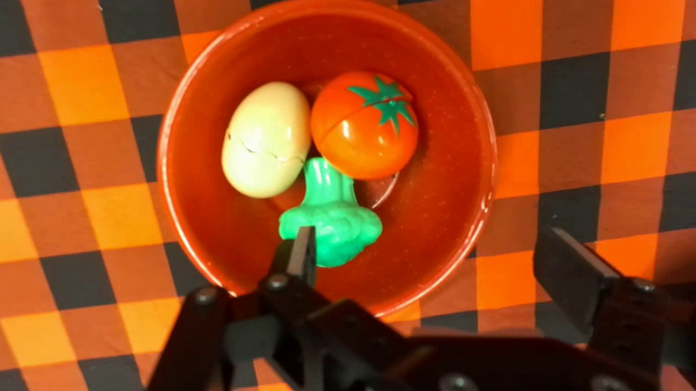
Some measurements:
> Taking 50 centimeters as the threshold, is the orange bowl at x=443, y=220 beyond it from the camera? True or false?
false
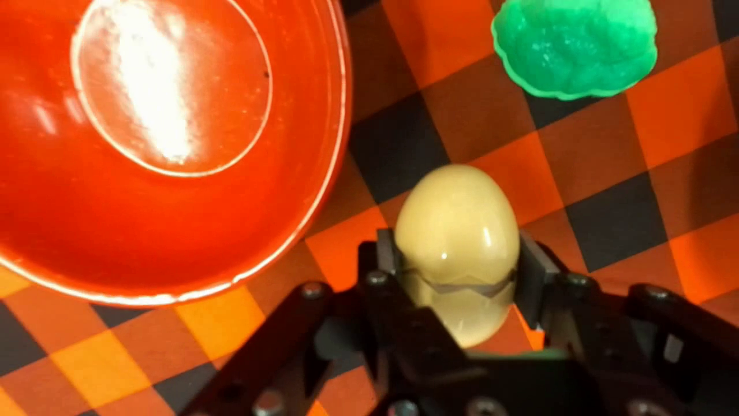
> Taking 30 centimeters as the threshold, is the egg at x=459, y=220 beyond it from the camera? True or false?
false
